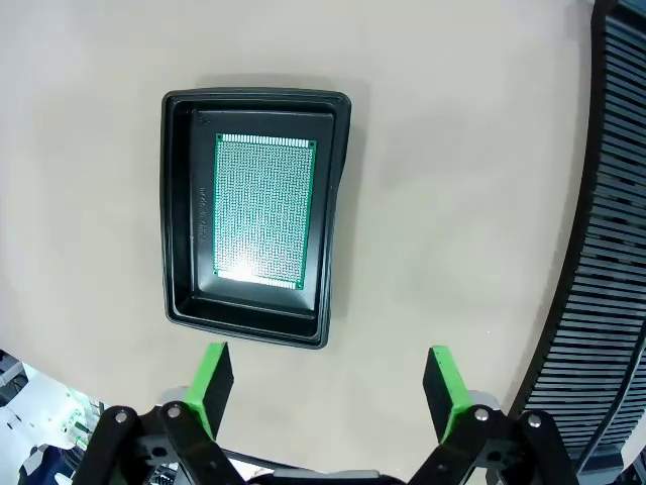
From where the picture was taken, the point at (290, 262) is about 29 centimetres away.
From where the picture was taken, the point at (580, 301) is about 24 centimetres away.
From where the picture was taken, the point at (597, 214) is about 22 centimetres away.
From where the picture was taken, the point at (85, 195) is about 30 centimetres away.
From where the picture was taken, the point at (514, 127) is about 23 centimetres away.
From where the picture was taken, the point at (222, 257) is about 30 centimetres away.
